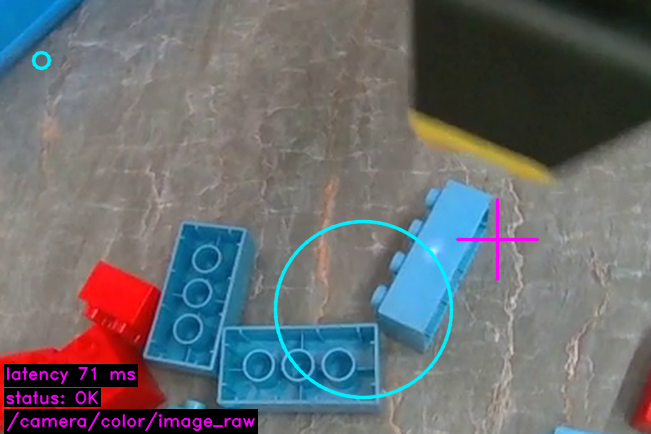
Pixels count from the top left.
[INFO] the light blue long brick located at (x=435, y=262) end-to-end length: 67 millimetres
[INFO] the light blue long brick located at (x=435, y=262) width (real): 24 millimetres
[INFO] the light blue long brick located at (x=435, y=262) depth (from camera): 253 millimetres
